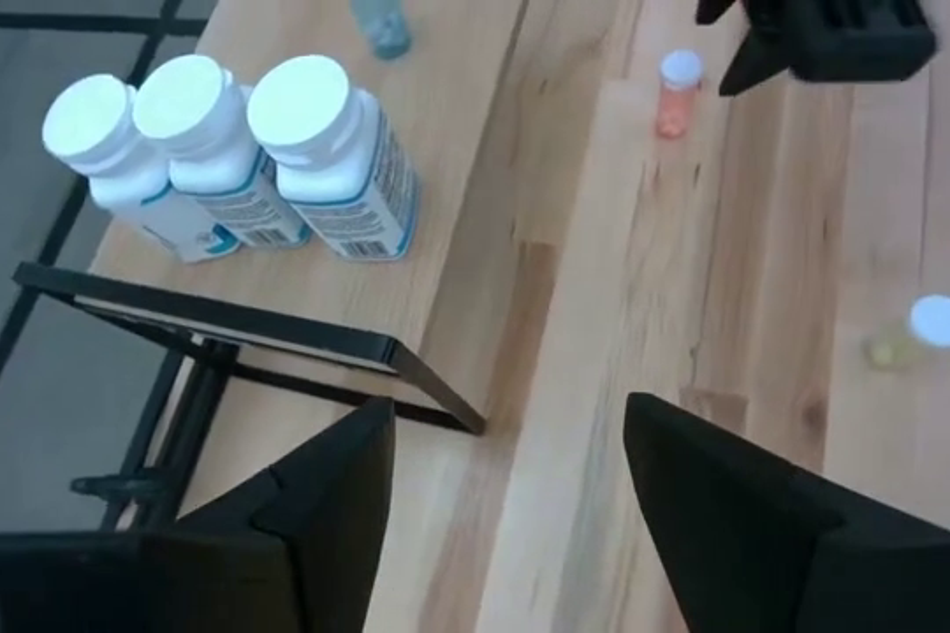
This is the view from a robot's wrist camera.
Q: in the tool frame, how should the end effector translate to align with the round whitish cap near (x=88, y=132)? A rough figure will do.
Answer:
0.15 meters left, 0.05 meters up
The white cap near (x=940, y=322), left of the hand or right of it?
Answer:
right
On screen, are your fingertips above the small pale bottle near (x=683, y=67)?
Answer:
no
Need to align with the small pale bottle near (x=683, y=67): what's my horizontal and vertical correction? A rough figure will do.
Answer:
0.14 meters right, 0.09 meters up
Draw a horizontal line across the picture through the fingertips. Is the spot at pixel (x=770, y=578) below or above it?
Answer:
below
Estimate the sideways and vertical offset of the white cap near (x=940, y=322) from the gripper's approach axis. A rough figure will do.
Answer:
0.23 meters right, 0.04 meters down
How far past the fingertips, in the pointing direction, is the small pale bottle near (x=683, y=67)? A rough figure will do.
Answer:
~0.30 meters
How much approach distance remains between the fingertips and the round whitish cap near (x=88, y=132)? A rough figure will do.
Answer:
~0.13 meters
